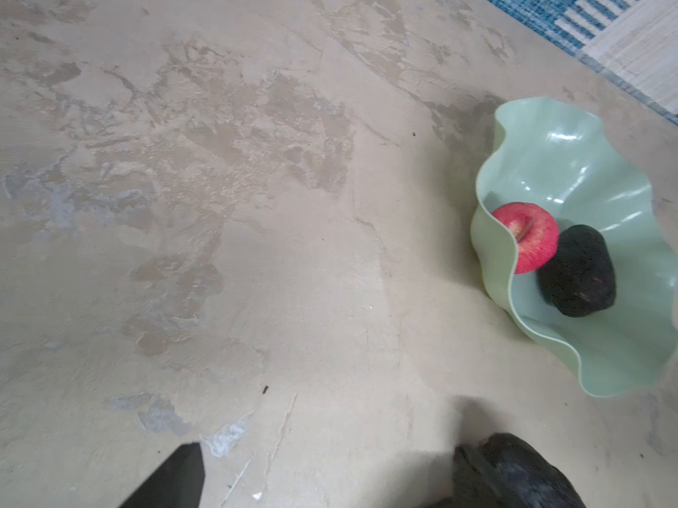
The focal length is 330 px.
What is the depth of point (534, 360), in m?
0.289
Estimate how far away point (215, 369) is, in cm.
18.6
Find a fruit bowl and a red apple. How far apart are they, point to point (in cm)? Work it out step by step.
Fruit bowl: pixel (555, 164), depth ≈ 31.2 cm
Red apple: pixel (529, 221), depth ≈ 24.5 cm
Offset across the image ≈ 9.1 cm
Depth offset = 31.2 - 24.5 = 6.7 cm
Distance = √(offset across the image² + depth offset²) = √(9.1² + 6.7²) = 11.3 cm
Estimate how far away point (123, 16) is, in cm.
21.1
